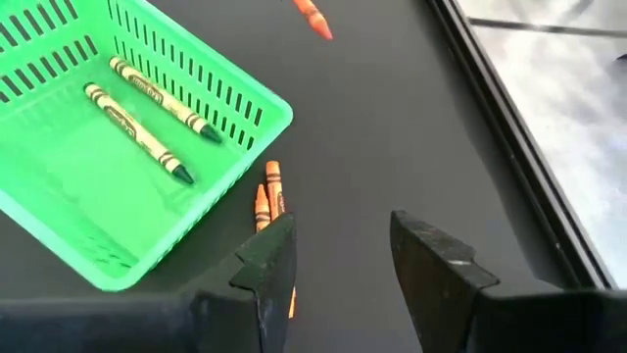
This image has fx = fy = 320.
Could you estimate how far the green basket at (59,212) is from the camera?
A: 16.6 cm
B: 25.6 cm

A

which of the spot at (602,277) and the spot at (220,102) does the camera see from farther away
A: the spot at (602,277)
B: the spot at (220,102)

A

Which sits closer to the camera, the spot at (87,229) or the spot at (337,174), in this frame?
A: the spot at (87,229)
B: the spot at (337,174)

A

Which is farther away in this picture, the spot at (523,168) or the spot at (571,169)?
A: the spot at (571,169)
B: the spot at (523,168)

A

